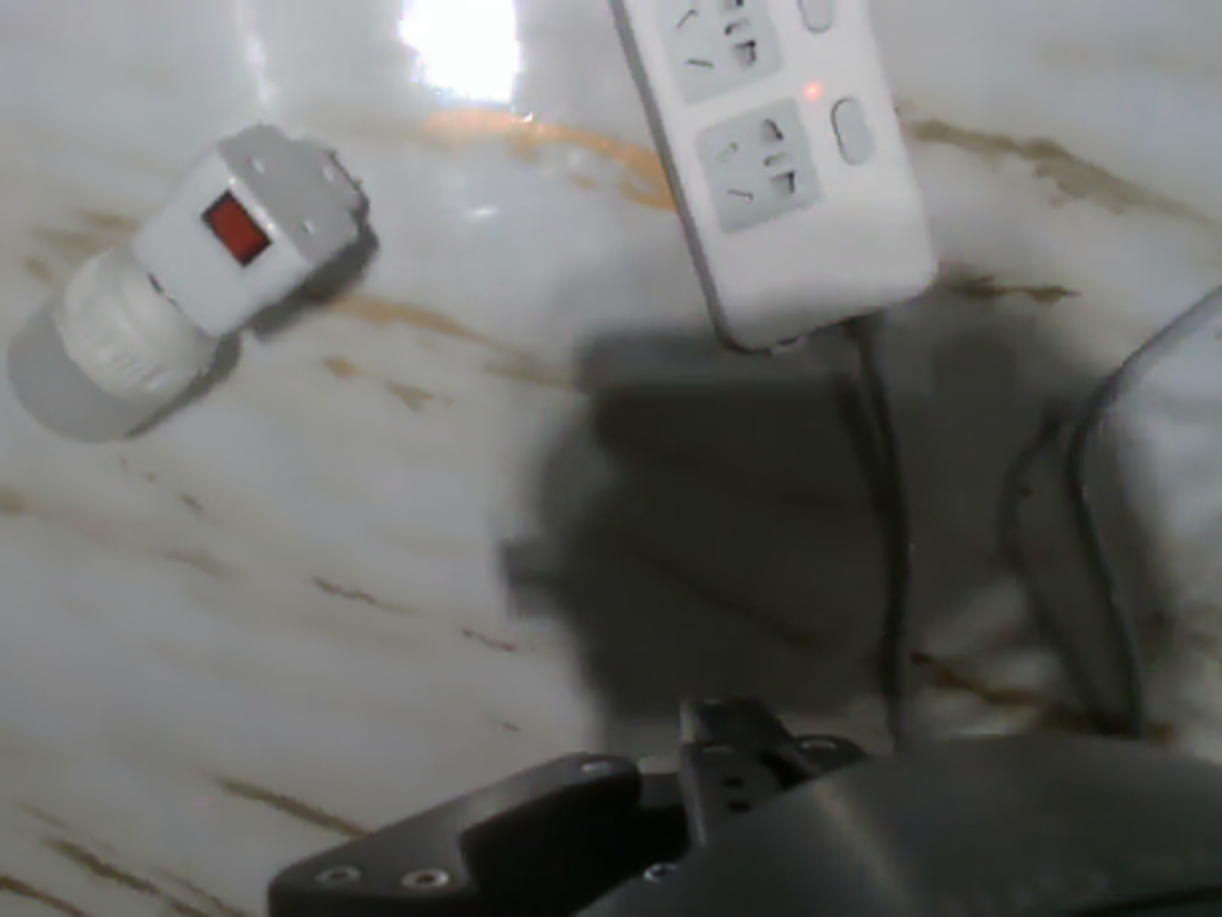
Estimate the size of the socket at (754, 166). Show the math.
Real span ≈ 3.3 cm
Endpoints: (709, 182), (808, 149)
Span in pixels = sqrt((808 - 709)^2 + (182 - 149)^2) = 104 px
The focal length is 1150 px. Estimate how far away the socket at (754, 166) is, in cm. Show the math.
Depth = focal length * real span / span in pixels = 1150 * 3.3 / 104 = 36.5 cm
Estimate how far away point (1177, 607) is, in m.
0.440
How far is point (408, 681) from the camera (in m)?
0.441
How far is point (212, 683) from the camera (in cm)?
44.0
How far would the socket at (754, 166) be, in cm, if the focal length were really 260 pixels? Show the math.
Depth = focal length * real span / span in pixels = 260 * 3.3 / 104 = 8.2 cm
